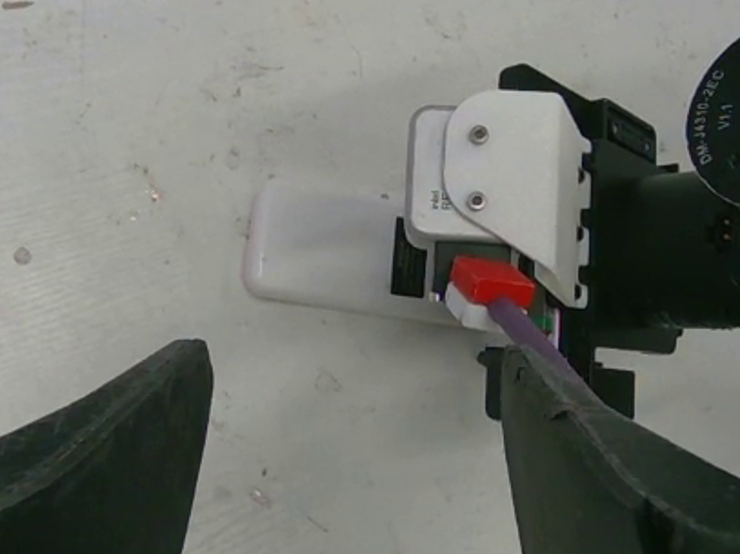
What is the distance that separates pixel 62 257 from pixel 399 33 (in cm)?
20.0

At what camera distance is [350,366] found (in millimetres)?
373

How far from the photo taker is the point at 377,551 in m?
0.367

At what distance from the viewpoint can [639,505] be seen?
2.89 inches

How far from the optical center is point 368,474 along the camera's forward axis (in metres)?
0.370

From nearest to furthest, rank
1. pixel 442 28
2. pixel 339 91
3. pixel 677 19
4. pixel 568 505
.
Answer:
pixel 568 505, pixel 339 91, pixel 442 28, pixel 677 19

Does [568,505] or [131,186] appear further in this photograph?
[131,186]

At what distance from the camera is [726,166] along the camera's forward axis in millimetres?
187

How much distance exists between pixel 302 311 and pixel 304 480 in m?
0.077

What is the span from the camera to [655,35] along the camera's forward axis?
46.7 cm

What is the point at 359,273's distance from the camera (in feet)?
1.206

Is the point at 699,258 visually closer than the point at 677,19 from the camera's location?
Yes

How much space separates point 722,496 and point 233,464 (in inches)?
11.61

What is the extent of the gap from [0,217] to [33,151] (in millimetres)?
31

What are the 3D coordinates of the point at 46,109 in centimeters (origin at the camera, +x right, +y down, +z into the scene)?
(-13.9, -7.2, 33.9)

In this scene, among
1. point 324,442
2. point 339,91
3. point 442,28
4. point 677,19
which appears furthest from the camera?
point 677,19

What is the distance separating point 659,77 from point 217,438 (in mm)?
327

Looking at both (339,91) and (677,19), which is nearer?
(339,91)

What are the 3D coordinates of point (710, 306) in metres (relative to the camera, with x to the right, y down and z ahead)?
(0.114, 0.010, 0.260)

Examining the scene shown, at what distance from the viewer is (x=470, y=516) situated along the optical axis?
386 millimetres

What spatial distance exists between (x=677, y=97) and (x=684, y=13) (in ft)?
0.183

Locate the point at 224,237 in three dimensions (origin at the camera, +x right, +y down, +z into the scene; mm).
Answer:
(-66, -18, 360)

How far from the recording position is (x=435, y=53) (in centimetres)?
41.1
